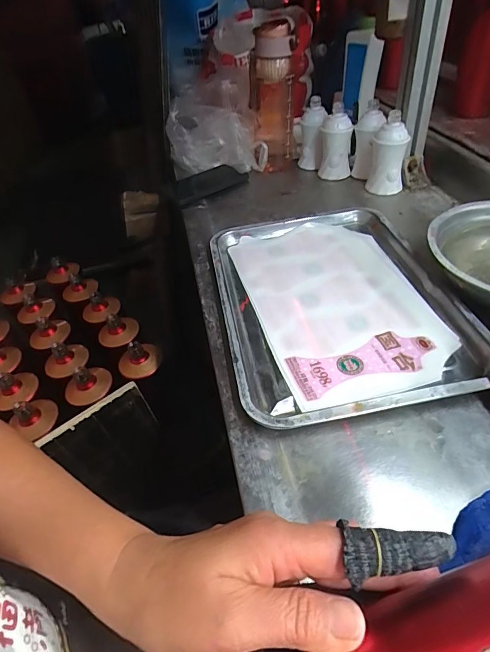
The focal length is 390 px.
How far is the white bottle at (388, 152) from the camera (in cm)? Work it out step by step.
Edges: (396, 109), (381, 196)
Real size ≈ 14.2 cm
Apparent size = √((396 − 381)² + (196 − 109)²) = 88 px
Depth = focal length × real size ÷ apparent size = 390 × 14.2 ÷ 88 = 62.9 cm
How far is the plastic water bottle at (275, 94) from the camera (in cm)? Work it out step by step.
Edges: (273, 18), (270, 171)
Real size ≈ 27.5 cm
Apparent size = √((273 − 270)² + (171 − 18)²) = 153 px
Depth = focal length × real size ÷ apparent size = 390 × 27.5 ÷ 153 = 70.1 cm
